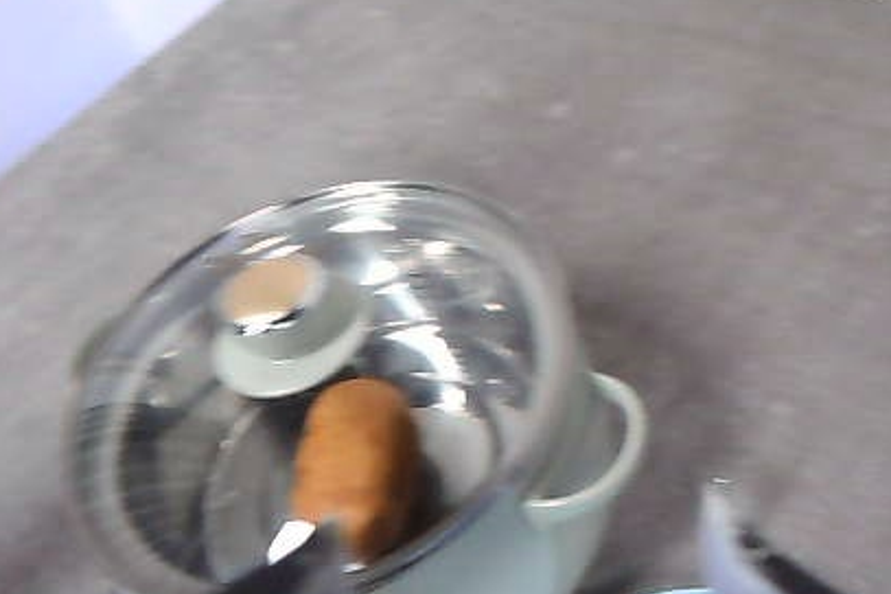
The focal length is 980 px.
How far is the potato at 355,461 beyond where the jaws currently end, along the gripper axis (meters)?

0.296

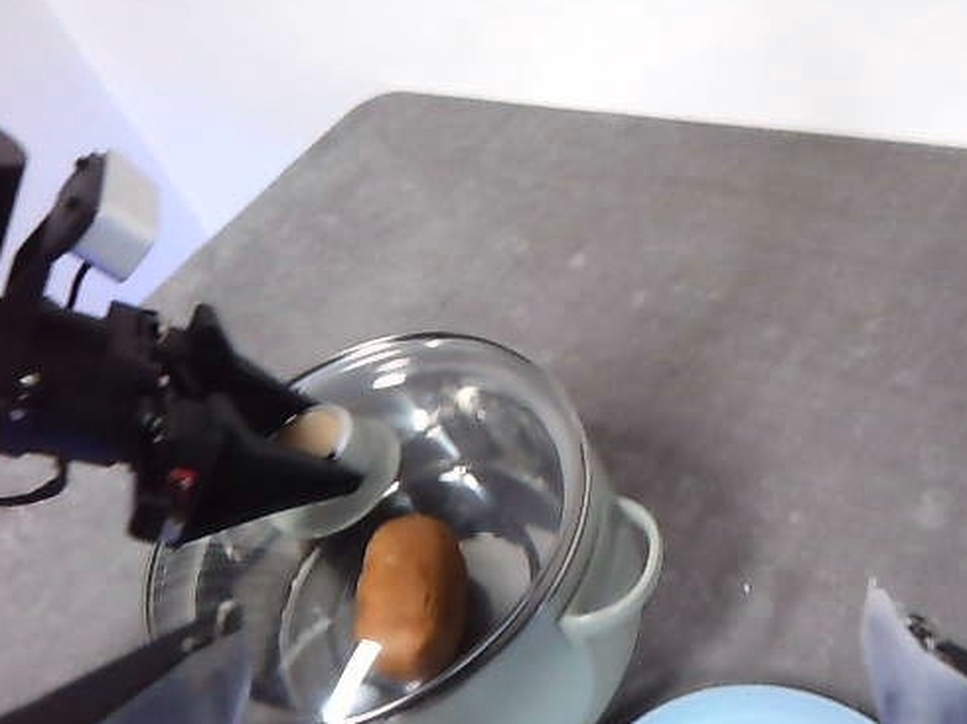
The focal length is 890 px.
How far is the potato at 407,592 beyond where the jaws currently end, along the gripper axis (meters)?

0.291

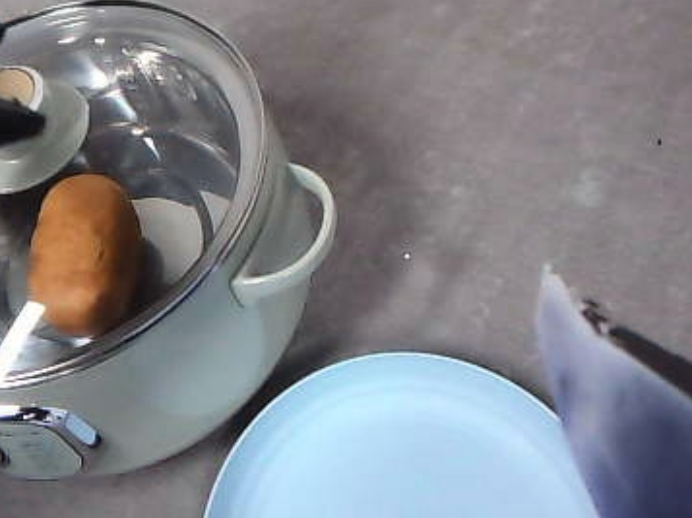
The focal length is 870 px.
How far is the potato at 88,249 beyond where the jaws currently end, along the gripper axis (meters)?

0.297

